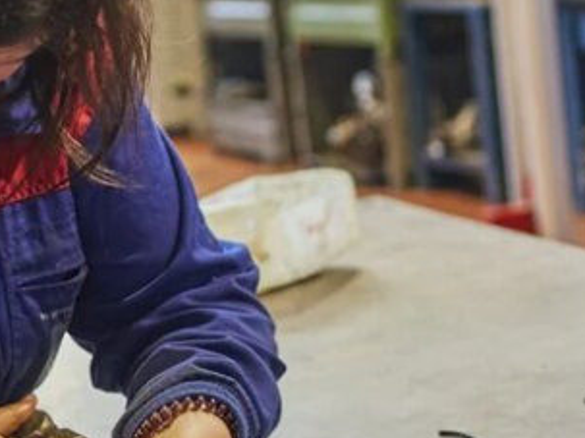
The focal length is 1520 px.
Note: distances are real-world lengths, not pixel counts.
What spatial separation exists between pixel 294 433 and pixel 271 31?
3.77 meters

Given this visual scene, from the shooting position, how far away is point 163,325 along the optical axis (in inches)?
47.5

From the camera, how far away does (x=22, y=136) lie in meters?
1.09

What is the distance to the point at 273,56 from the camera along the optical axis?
16.9 ft

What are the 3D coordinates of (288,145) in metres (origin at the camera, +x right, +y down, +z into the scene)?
(-0.01, -0.25, 5.24)

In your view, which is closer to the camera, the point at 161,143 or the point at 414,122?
the point at 161,143

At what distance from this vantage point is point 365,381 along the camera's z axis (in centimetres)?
161

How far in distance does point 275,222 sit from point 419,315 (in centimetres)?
24

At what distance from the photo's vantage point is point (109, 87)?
1.11 meters

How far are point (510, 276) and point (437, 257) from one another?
175 millimetres

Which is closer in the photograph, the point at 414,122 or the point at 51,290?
the point at 51,290

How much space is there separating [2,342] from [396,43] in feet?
11.6

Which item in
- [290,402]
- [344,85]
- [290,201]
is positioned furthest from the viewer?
[344,85]

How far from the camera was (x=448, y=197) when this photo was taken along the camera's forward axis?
175 inches

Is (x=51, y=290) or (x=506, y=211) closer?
(x=51, y=290)

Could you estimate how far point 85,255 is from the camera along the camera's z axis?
1171 mm

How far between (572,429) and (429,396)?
0.19m

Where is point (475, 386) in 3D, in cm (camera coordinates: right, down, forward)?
(19, 17, 154)

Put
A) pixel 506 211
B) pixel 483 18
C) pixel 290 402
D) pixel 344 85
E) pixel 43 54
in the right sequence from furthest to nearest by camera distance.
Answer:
pixel 344 85
pixel 483 18
pixel 506 211
pixel 290 402
pixel 43 54

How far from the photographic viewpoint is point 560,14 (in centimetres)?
386

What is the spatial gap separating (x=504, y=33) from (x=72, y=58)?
1815 mm

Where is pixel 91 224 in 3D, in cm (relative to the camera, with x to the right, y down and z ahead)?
(-15, 0, 116)

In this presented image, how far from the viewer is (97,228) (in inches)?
45.8
